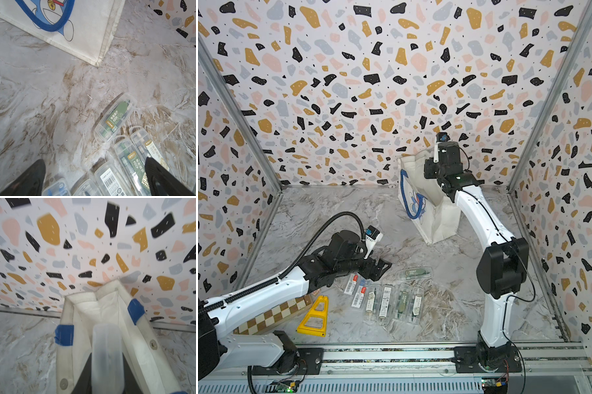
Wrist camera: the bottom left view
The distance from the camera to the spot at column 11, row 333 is 50.4 centimeters.
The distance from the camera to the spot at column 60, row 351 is 20.7 centimeters.
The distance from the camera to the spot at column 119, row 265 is 29.0 centimeters.
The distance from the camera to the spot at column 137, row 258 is 26.4 centimeters.
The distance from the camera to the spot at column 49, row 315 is 53.1 centimeters.
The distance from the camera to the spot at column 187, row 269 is 25.0 centimeters.
